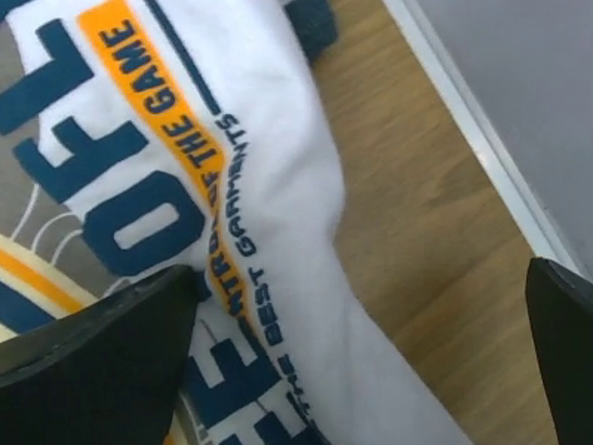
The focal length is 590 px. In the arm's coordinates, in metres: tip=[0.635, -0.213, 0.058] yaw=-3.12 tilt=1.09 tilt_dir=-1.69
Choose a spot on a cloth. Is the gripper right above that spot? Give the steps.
Cloth: pixel (184, 150)
Where the gripper would land: (343, 280)
Offset right in the image: about -0.043 m
Offset up in the image: about 0.029 m
Image right, in the arm's axes = (cos(yaw), sin(yaw)) = (cos(-3.12), sin(-3.12)) = (-1.000, -0.022)
Image up, in the arm's axes = (-sin(yaw), cos(yaw)) = (0.022, -1.000)
Move = offset right * image right + offset up * image up = -0.043 * (-1.000, -0.022) + 0.029 * (0.022, -1.000) = (0.044, -0.028) m
Target = tip + move = (0.635, -0.213) + (0.044, -0.028) = (0.679, -0.241) m
Distance to move = sqrt(0.044^2 + (-0.028)^2) = 0.052 m
Lined up (within 0.02 m)? 0.052 >= 0.02, so no
